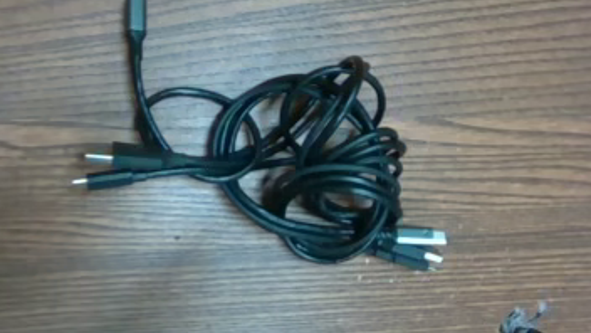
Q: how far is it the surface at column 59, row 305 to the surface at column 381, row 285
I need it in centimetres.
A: 18.2 cm
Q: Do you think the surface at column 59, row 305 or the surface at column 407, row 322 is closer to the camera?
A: the surface at column 59, row 305
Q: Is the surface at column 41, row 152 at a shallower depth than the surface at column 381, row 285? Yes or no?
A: yes
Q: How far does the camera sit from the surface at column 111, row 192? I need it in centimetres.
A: 28.8 cm
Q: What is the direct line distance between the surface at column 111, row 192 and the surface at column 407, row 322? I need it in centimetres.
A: 18.9 cm
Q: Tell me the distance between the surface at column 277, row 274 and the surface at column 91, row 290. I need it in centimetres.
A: 10.3 cm
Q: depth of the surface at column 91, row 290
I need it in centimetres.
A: 28.3 cm
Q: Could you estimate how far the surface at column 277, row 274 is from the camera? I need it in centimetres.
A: 31.2 cm
